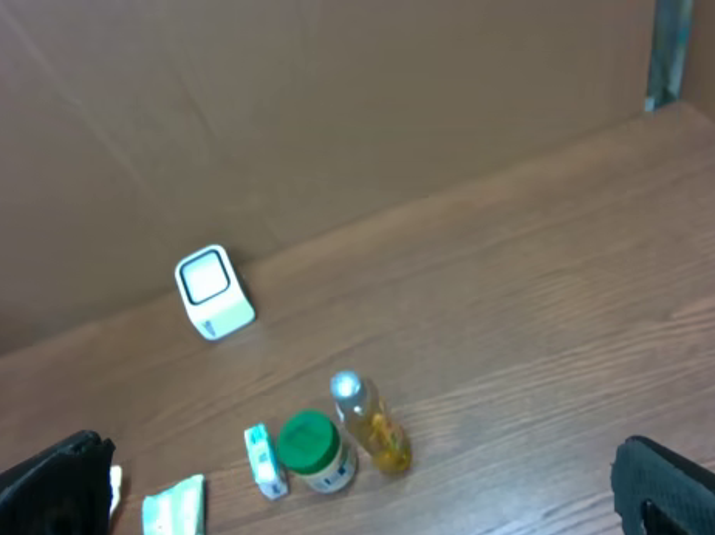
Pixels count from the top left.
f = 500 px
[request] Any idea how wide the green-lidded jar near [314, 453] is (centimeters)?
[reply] 5.8 cm
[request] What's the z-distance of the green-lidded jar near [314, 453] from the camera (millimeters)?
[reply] 527 mm
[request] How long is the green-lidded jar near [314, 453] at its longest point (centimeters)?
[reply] 9.6 cm
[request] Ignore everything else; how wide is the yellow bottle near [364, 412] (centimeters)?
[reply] 4.3 cm
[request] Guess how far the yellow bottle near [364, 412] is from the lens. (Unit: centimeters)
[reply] 49.0 cm
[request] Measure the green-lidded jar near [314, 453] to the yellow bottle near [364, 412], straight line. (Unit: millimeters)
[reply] 85 mm
